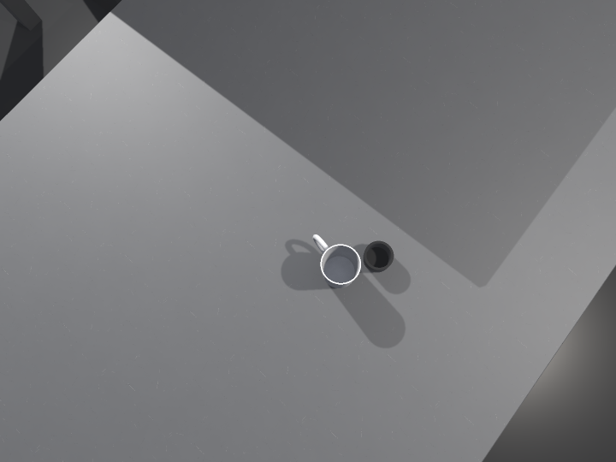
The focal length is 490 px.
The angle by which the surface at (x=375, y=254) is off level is 0°.
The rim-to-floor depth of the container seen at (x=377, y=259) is 3.4 cm.
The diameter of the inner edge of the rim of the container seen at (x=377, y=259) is 4.6 cm.
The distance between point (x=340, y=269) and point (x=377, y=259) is 7.4 cm.
